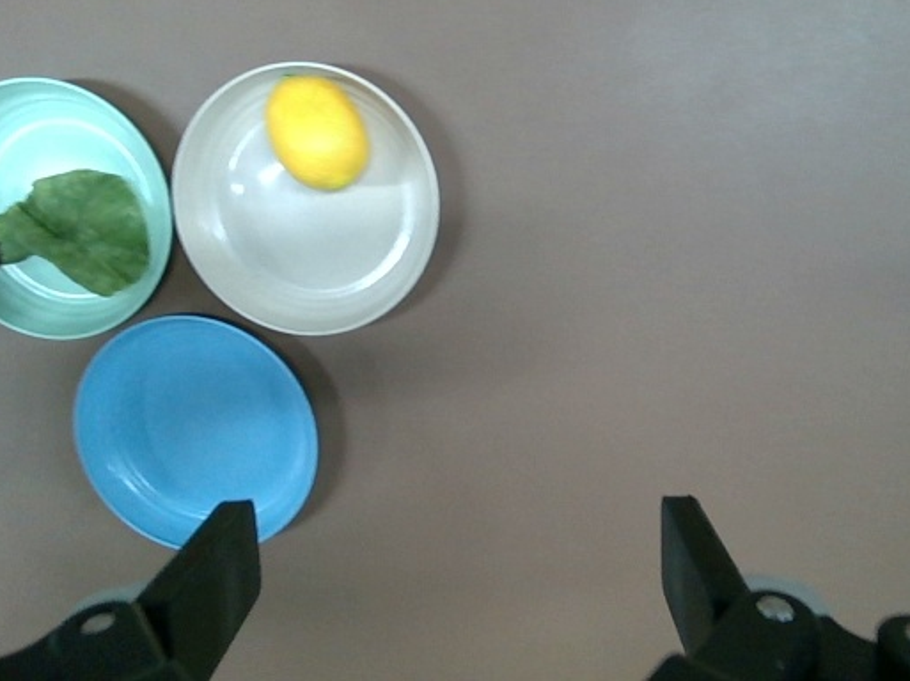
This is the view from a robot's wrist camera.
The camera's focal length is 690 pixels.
For moving the blue plate at x=192, y=422 to the lemon, state the direction in the image: up or down. up
Is the 10 centimetres opening of the gripper too small for the lemon? Return a boolean. false
With the gripper camera fixed, should the blue plate at x=192, y=422 be shifted right or left to centre it horizontally? right
